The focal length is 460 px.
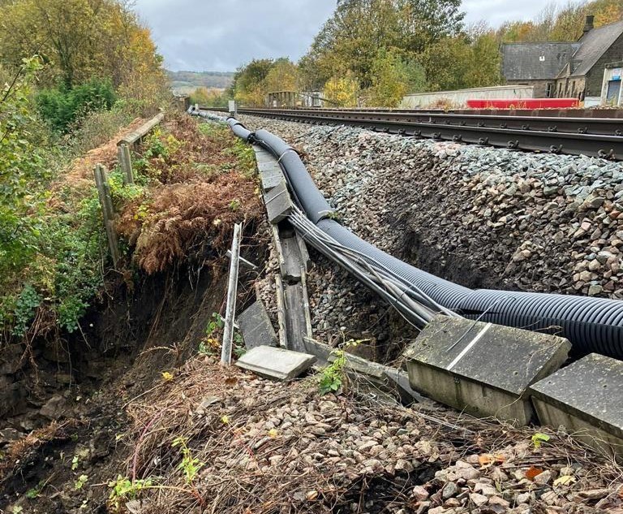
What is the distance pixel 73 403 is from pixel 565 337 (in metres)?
6.74

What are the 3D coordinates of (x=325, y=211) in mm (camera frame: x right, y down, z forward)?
(197, -630, 6422)

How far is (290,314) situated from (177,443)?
6.73 ft

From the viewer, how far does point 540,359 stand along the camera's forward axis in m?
2.62

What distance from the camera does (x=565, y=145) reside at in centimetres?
565

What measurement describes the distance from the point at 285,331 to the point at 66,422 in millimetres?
3618

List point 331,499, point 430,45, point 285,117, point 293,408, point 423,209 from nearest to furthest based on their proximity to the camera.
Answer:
point 331,499 → point 293,408 → point 423,209 → point 285,117 → point 430,45

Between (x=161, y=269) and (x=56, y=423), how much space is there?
255cm

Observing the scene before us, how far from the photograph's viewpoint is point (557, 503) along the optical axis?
79.2 inches

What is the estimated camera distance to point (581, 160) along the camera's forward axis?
475 cm

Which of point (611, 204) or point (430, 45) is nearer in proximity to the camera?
point (611, 204)

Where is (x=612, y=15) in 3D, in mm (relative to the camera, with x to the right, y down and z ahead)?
(33867, -27240, 52156)

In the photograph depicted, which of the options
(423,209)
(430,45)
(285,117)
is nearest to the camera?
(423,209)

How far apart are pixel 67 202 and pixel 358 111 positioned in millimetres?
10261

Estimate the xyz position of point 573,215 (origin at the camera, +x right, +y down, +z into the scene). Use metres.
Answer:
(2.34, -0.37, 4.12)

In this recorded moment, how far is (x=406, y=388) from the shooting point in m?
3.39

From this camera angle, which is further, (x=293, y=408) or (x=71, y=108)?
(x=71, y=108)

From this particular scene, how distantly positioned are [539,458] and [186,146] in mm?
11317

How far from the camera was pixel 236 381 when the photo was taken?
413cm

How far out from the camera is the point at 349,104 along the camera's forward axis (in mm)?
30141

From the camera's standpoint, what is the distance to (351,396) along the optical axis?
340 centimetres

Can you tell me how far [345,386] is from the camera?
347cm

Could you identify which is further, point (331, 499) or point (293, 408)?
point (293, 408)
